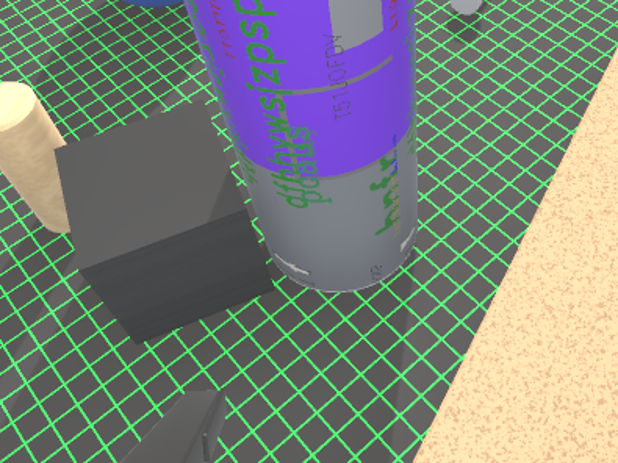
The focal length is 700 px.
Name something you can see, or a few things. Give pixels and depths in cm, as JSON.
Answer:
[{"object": "cube", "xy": [160, 222], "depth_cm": 20.0}, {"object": "can", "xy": [307, 32], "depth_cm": 14.0}, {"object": "cylinder", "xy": [21, 146], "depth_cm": 22.5}]

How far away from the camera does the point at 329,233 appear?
0.659 ft

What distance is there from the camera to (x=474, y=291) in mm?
227

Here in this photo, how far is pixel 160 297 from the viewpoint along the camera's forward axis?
218 mm

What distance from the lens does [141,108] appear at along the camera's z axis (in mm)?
294

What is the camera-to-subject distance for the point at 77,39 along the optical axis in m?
0.324

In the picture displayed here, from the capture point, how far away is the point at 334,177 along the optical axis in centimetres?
17.9

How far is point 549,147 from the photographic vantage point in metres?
0.256

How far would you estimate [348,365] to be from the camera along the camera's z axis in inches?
8.66
